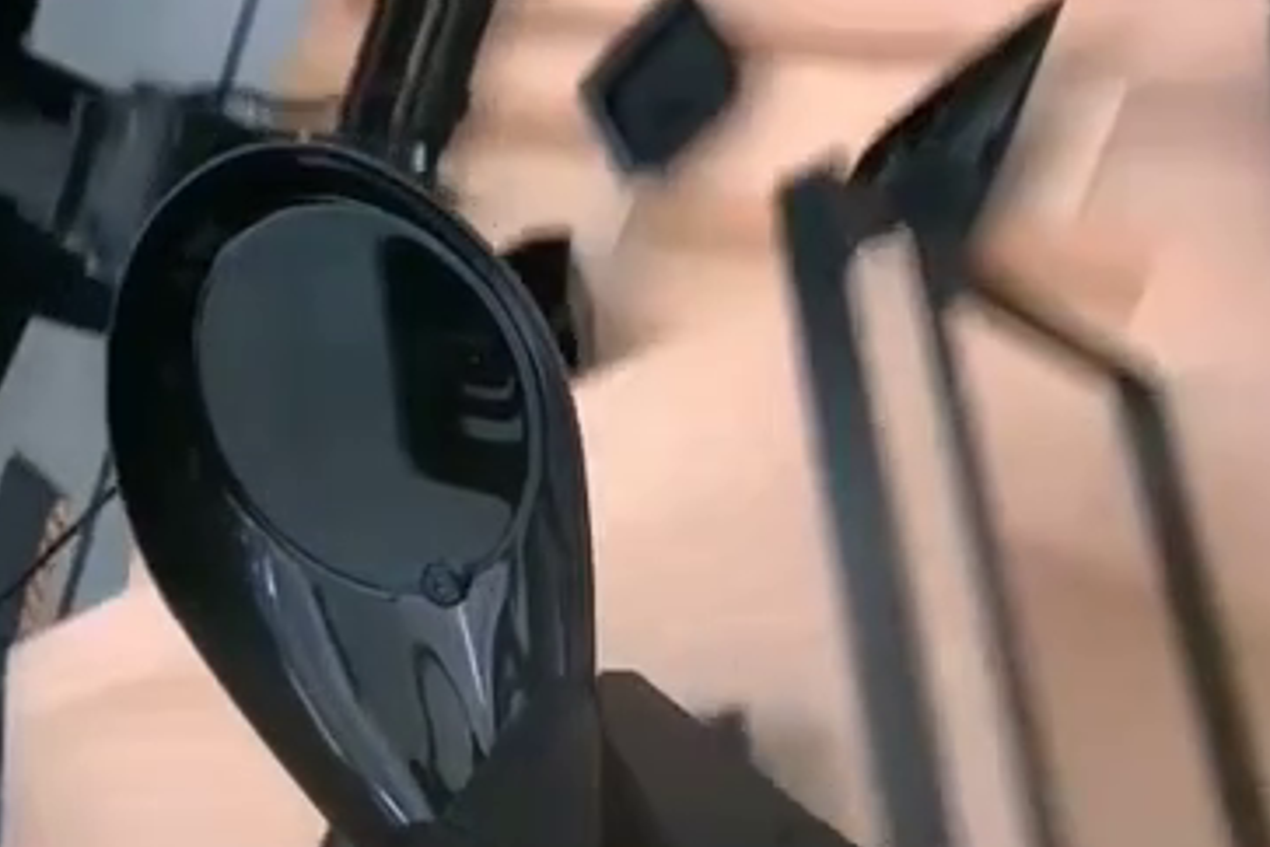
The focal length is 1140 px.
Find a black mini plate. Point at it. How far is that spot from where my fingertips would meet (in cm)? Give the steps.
Where the fingertips would meet: at (596, 724), depth ≈ 10.9 cm
Black mini plate: at (659, 85), depth ≈ 44.3 cm
Forward = object depth - fingertip depth = 44.3 - 10.9 = 33.4 cm
Right of the fingertips ≈ 5.8 cm
Down from the fingertips ≈ -19.3 cm
Distance = √(forward² + right² + down²) = √(33.4² + 5.8² + (-19.3)²) = 39.0 cm
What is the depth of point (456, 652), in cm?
12.5
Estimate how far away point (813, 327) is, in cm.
18.7
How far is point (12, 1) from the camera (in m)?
0.744
